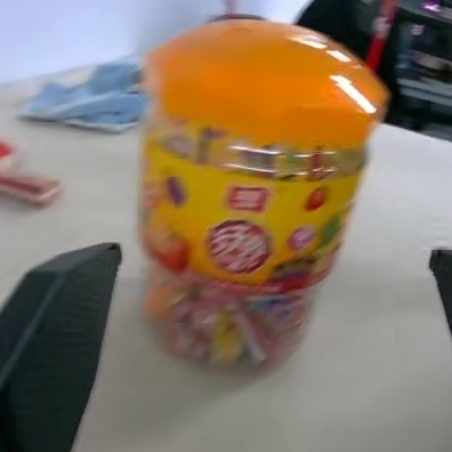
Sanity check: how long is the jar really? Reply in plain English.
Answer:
My estimate is 20.3 cm.
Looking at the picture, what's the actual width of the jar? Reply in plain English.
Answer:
11.7 cm wide.
